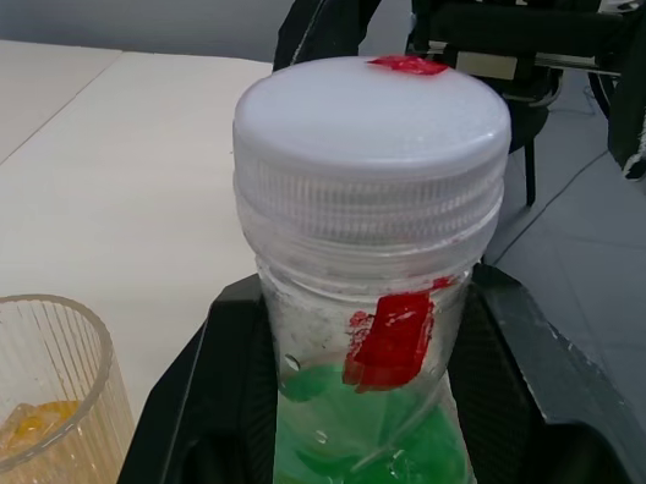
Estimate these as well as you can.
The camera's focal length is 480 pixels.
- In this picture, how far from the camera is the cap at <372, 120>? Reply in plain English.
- 6.2 centimeters or so.
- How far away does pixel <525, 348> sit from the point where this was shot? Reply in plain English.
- Roughly 6.3 centimeters from the viewpoint.
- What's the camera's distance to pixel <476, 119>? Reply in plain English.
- Depth: 6.3 centimeters.
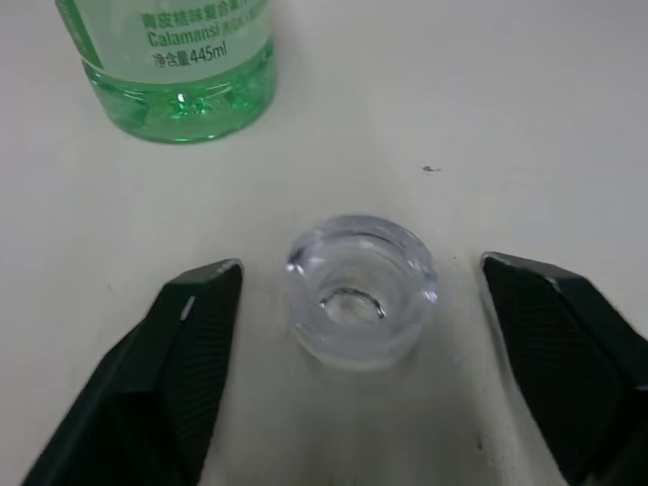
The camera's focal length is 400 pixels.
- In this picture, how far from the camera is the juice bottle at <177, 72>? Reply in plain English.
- 11.4 centimeters or so.
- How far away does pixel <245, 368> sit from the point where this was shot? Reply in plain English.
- Roughly 9.3 centimeters from the viewpoint.
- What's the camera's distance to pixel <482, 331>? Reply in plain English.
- Depth: 9.7 centimeters.
